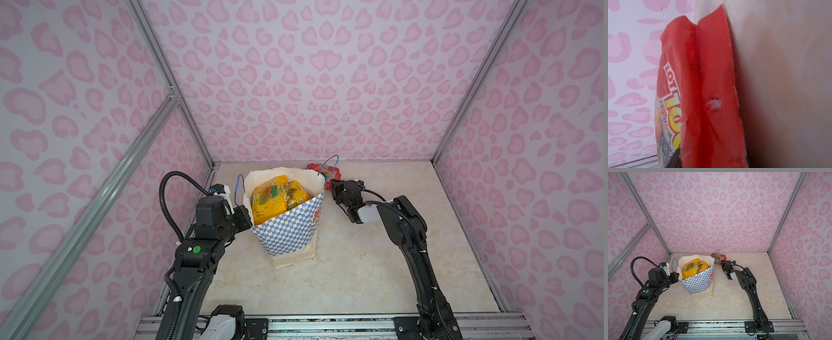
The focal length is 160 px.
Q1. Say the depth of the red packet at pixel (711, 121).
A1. 77 millimetres

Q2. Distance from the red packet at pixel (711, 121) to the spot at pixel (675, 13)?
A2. 196 millimetres

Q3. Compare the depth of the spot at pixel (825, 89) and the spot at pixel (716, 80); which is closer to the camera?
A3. The spot at pixel (825, 89)

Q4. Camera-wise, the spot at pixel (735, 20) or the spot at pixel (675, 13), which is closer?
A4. The spot at pixel (735, 20)

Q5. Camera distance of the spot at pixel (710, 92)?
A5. 82 millimetres

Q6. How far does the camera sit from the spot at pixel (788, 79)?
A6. 62 millimetres

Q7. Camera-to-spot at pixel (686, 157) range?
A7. 73 millimetres

